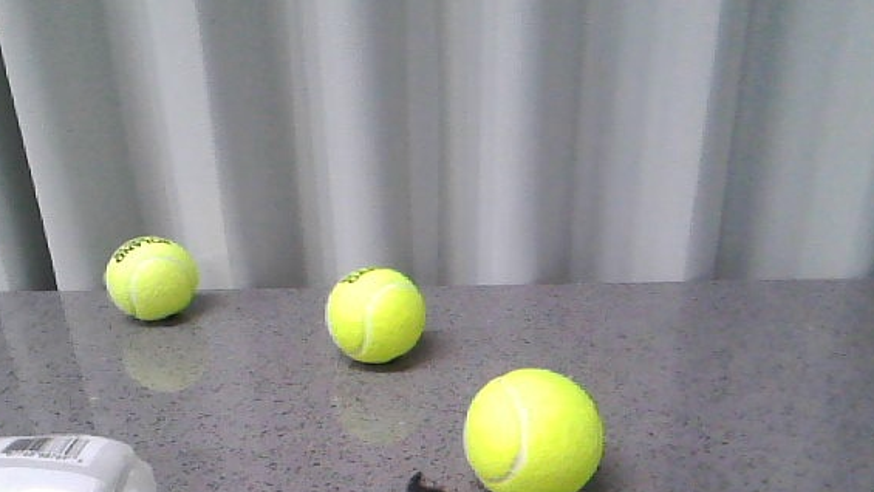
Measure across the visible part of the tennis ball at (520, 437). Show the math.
True size ≈ 6.7 cm
Endpoints: (464, 437), (604, 437)
Size in the image = 604 − 464 = 140 px
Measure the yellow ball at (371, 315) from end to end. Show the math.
True size ≈ 6.7 cm
Endpoints: (327, 315), (424, 315)
Size in the image = 424 − 327 = 97 px
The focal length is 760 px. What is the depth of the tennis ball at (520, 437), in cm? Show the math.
Distance = focal length × true size ÷ size in the image = 760 × 6.7 ÷ 140 = 36.4 cm
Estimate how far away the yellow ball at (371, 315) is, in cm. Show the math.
Distance = focal length × true size ÷ size in the image = 760 × 6.7 ÷ 97 = 52.5 cm
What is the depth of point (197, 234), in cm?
67.0
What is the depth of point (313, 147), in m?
0.655
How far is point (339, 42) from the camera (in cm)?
60.4
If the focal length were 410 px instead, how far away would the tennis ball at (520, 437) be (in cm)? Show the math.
Distance = focal length × true size ÷ size in the image = 410 × 6.7 ÷ 140 = 19.6 cm
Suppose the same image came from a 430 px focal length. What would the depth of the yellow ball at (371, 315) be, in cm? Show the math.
Distance = focal length × true size ÷ size in the image = 430 × 6.7 ÷ 97 = 29.7 cm
